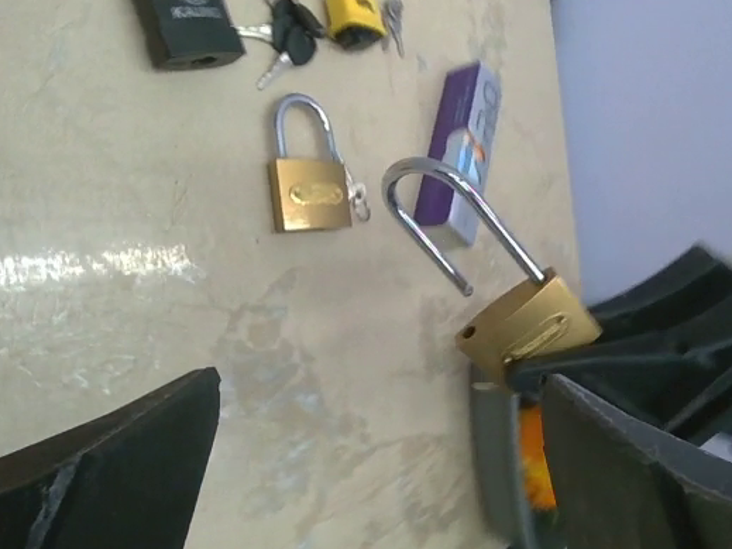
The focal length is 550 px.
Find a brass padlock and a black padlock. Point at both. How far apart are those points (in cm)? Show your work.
Brass padlock: at (315, 191), depth ≈ 40.1 cm
Black padlock: at (179, 7), depth ≈ 31.6 cm
Gap across the image ≈ 11.3 cm
Depth gap = 40.1 − 31.6 = 8.5 cm
Distance = √(gap across the image² + depth gap²) = √(11.3² + 8.5²) = 14.1 cm
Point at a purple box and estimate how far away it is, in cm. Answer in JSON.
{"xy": [471, 95], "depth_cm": 53.4}
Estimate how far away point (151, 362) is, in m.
0.318
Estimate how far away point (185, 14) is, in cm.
31.8
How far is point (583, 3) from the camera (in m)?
0.815
